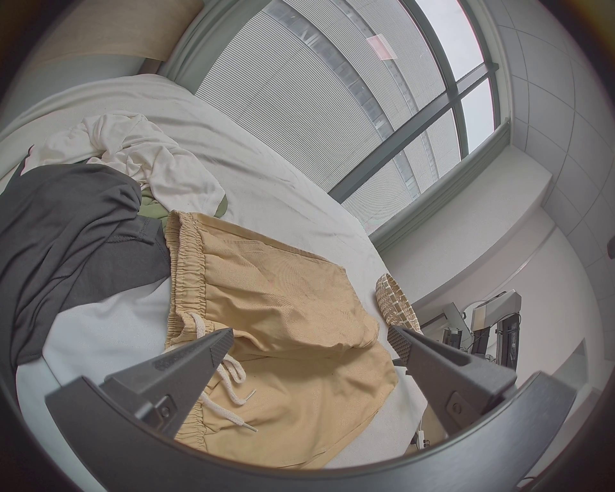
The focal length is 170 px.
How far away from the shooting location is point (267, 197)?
462 millimetres

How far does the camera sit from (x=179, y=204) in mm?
209

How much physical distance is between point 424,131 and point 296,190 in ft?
4.608

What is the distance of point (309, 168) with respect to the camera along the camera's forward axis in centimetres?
126.8

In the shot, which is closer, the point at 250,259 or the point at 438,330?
the point at 250,259

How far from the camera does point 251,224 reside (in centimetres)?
34.2

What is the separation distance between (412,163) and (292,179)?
1.290 meters

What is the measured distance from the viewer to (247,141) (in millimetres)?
661

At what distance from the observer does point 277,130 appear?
3.236ft

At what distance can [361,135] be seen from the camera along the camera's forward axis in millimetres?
1162

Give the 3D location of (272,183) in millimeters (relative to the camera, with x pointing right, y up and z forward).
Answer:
(-119, 216, 548)

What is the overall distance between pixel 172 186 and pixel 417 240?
2.236 m

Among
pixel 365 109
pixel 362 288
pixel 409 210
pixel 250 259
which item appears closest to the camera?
pixel 250 259

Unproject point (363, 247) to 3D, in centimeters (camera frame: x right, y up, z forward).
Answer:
(35.0, -0.9, 99.4)

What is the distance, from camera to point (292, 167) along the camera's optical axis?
1.031m

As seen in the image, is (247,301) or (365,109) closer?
(247,301)

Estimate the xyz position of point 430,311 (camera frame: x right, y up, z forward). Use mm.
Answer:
(1749, -928, 1910)

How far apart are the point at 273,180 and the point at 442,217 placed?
2.088 m

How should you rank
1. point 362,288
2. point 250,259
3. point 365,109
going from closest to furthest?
point 250,259 → point 362,288 → point 365,109

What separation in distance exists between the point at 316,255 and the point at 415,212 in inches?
68.25

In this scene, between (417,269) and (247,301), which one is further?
(417,269)

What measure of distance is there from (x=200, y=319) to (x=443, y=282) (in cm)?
214.3

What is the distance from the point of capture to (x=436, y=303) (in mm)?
1887
